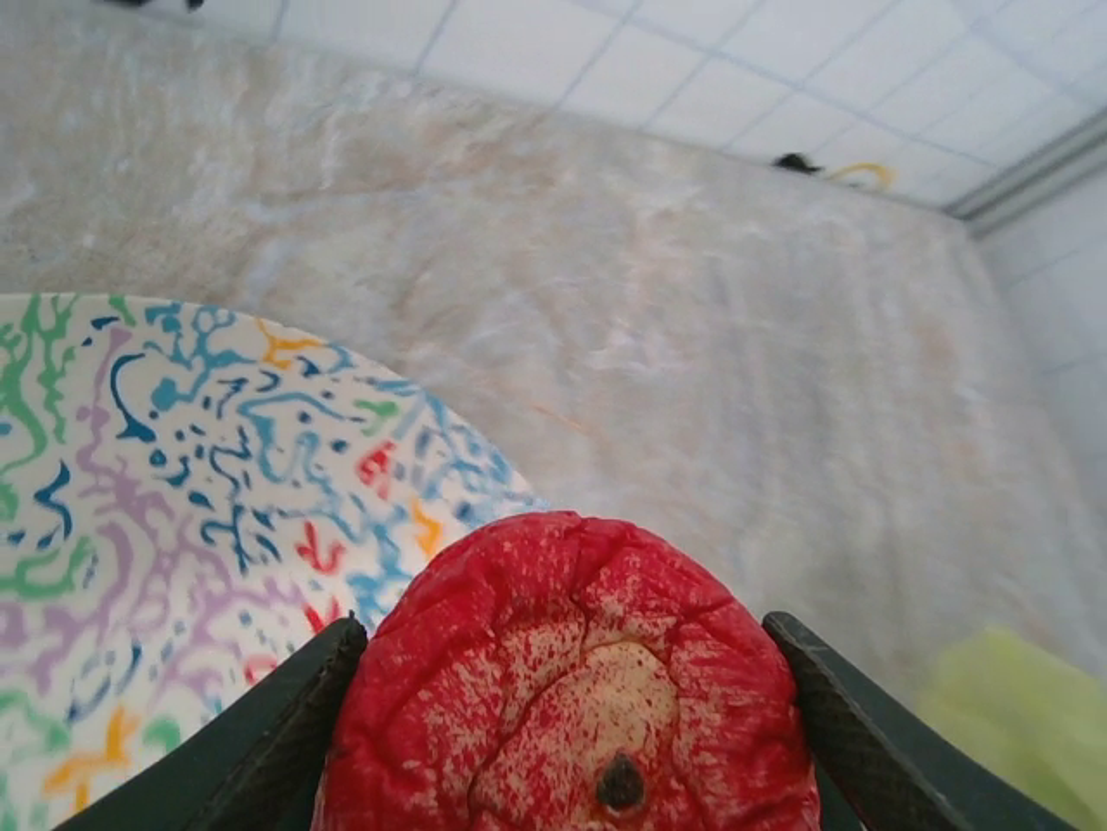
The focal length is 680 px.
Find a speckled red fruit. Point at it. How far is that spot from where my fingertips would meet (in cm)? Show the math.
Where the fingertips would meet: at (560, 652), depth ≈ 9.6 cm
Speckled red fruit: at (563, 676), depth ≈ 7.6 cm
Forward = object depth - fingertip depth = 7.6 - 9.6 = -2.0 cm
Right of the fingertips ≈ 0.0 cm
Down from the fingertips ≈ -0.4 cm
Total distance = √(forward² + right² + down²) = √((-2.0)² + 0.0² + (-0.4)²) = 2.0 cm
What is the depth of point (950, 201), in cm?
59.1
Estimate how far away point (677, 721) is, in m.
0.075
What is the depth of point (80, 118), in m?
0.192
